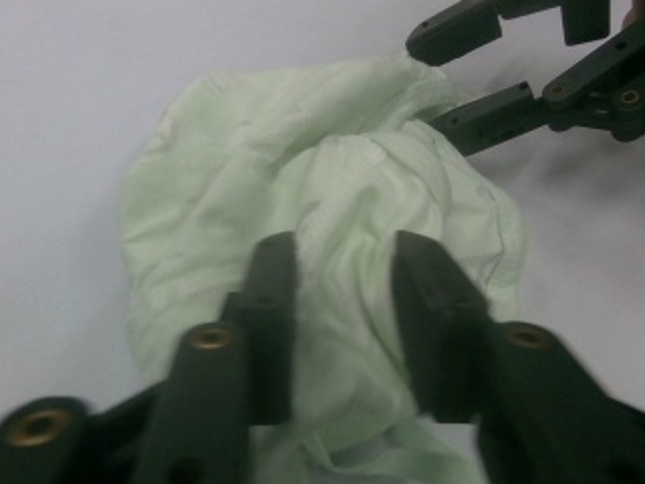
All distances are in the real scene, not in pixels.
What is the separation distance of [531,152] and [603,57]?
5.8cm

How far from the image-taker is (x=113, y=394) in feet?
0.421

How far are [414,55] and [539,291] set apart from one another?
12.4 centimetres

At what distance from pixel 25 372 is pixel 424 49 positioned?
209 millimetres

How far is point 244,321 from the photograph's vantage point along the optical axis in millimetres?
75

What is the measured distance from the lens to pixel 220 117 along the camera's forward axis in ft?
0.493

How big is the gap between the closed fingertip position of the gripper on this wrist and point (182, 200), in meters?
0.056

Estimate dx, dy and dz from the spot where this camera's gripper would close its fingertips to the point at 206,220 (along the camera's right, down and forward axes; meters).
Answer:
(-0.036, -0.013, 0.004)

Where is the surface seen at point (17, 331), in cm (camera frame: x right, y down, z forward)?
(-9.9, 2.9, 13.6)

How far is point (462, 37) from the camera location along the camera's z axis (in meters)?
0.209

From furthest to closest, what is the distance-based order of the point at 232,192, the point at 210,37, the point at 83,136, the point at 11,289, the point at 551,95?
the point at 210,37 → the point at 83,136 → the point at 551,95 → the point at 11,289 → the point at 232,192

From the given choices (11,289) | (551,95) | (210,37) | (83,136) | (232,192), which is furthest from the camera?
(210,37)

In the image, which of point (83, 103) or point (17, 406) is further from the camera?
point (83, 103)

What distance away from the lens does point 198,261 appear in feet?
0.371

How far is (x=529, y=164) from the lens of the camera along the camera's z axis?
20.9 cm

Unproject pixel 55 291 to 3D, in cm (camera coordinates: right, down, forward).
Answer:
(-9.2, 1.7, 14.5)

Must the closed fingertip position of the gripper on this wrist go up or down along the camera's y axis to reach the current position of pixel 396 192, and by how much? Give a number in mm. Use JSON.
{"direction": "up", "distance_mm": 21}

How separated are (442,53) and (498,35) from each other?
1.08 inches

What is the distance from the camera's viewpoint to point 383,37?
0.860 feet

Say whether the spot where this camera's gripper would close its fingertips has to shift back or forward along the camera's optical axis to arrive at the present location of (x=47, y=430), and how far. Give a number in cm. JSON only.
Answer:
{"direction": "back", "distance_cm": 6.1}

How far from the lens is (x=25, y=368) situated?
13.0 centimetres

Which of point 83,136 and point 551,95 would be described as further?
point 83,136

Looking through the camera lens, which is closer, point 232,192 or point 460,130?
point 232,192

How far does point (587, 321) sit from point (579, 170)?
84 mm

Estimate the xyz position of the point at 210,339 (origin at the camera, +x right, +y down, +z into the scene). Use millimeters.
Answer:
(-18, 16, 69)

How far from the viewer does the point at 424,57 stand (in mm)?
214

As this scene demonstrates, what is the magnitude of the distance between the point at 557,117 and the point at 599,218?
0.053 meters
